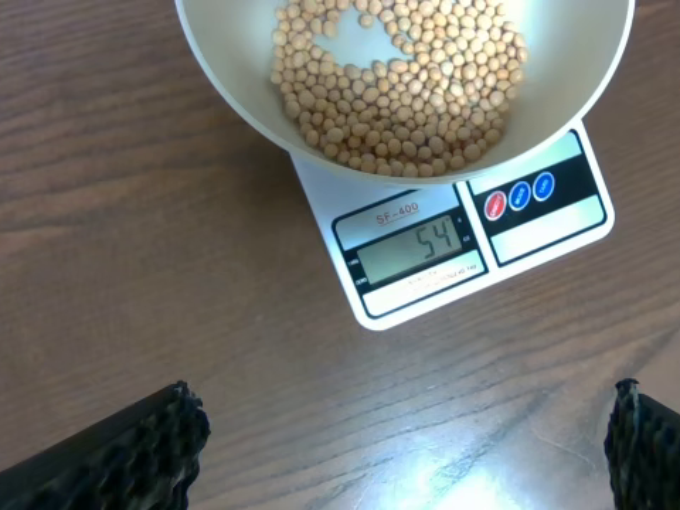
If this photo were printed and then turned round through a half circle, which side would the white bowl located at (574,30) be on, left or right?
[A] left
[B] right
A

If a spotlight crossed the photo starting at the right edge, would it light the white bowl located at (574,30) before or after lighting the centre?
[A] before
[B] after
A

